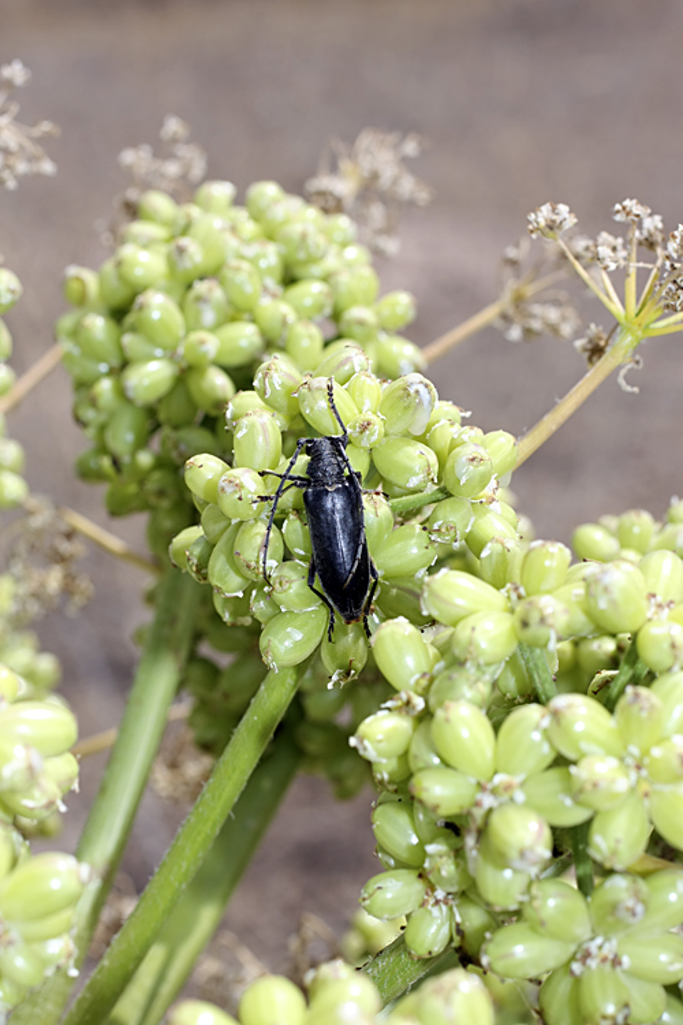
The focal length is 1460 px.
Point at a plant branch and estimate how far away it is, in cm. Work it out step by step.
Position in the image: (577, 395)
Edges: (515, 468), (638, 336)
Apparent span = √((638 − 515)² + (468 − 336)²) = 180 px
True span ≈ 1.8 cm
Depth = focal length × true span ÷ apparent span = 1460 × 1.8 ÷ 180 = 14.6 cm
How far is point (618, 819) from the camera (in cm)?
11.4
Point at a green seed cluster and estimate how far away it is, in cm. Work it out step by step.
Position in the image: (209, 330)
Edges: (78, 461), (346, 217)
Apparent span = √((346 − 78)² + (461 − 217)²) = 362 px
True span ≈ 4.4 cm
Depth = focal length × true span ÷ apparent span = 1460 × 4.4 ÷ 362 = 17.7 cm
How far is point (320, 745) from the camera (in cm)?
18.6
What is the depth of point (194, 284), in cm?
17.2
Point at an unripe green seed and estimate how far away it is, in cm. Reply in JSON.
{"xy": [402, 655], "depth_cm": 12.4}
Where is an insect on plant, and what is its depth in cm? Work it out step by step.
Position in the image: (332, 525)
Edges: (329, 380), (368, 634)
Apparent span = √((368 − 329)² + (634 − 380)²) = 257 px
True span ≈ 2.3 cm
Depth = focal length × true span ÷ apparent span = 1460 × 2.3 ÷ 257 = 13.1 cm
